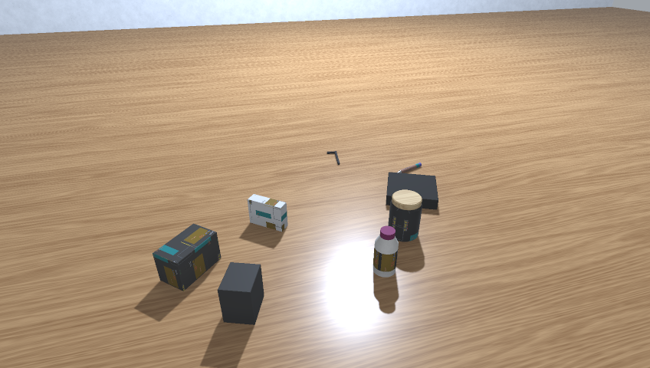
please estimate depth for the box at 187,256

77.2 cm

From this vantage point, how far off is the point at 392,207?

89.3 cm

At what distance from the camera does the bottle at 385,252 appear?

78.7 cm

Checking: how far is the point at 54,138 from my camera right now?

143.5 cm

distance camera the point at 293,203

106.1 cm

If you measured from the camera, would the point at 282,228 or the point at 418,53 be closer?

the point at 282,228

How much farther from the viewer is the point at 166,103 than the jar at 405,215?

88.3 cm

